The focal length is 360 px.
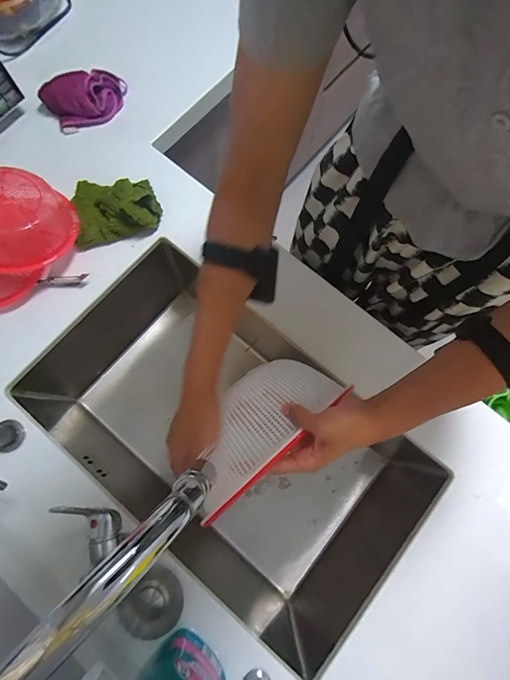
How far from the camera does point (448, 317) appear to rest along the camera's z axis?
57.6cm

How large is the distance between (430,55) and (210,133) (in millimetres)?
695

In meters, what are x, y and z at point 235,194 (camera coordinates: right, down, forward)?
(-0.019, -0.142, 0.347)

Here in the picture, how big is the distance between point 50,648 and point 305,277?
1.854ft

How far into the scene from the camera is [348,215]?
51.9 centimetres

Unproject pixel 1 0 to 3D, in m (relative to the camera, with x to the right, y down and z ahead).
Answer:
(-0.436, -0.584, 0.612)

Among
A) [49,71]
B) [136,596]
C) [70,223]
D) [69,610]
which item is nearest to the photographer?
[69,610]

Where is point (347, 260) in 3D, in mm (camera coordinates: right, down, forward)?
(155, -134, 598)

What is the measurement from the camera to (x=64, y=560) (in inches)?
18.49

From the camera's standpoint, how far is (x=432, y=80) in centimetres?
23.1

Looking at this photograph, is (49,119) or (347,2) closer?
(347,2)

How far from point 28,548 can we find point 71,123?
2.264ft

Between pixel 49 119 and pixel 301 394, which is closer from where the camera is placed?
pixel 301 394

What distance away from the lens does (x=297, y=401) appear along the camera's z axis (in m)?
0.40

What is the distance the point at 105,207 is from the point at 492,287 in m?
0.58

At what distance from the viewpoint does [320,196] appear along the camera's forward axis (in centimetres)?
57.5

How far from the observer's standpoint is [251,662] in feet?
1.55

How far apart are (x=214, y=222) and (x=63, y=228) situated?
298mm

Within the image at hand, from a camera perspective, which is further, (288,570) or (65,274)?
(288,570)

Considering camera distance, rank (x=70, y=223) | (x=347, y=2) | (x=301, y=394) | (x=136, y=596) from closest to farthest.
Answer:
(x=347, y=2), (x=301, y=394), (x=136, y=596), (x=70, y=223)

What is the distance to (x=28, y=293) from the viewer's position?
56.1 centimetres

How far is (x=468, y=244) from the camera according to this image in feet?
1.36

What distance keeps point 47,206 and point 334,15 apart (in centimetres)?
45.4
